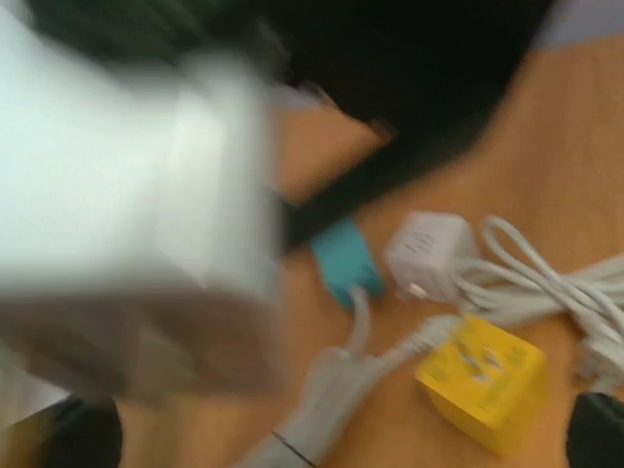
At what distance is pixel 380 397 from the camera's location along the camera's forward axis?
0.40 m

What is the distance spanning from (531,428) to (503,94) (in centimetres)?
28.9

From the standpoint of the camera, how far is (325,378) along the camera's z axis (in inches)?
16.09

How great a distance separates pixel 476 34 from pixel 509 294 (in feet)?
1.05

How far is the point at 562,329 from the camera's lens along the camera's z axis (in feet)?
1.20

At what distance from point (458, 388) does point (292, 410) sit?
17.3cm

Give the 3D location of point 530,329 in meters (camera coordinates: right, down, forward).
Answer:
(0.169, 0.074, 0.379)

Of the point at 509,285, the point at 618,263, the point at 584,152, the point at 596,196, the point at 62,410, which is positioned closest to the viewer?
the point at 62,410

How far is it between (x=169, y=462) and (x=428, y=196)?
14.51 inches

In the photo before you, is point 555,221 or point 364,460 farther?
point 555,221

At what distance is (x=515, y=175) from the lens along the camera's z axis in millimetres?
508

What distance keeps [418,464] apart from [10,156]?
35.9cm

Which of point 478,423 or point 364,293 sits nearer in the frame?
point 478,423

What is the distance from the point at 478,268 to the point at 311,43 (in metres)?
0.33

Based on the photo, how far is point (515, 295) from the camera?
1.266ft

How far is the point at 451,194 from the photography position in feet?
1.75

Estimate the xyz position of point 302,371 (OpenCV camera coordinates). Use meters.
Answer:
(-0.008, 0.125, 0.458)

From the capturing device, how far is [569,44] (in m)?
0.64

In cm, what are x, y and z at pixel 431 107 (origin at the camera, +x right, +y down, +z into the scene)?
(2.6, -2.7, 10.8)

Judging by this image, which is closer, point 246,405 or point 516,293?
point 516,293

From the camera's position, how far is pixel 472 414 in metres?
0.29

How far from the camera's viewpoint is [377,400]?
40.0 cm

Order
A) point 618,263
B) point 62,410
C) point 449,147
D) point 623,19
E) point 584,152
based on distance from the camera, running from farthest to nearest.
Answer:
point 623,19 → point 584,152 → point 618,263 → point 449,147 → point 62,410
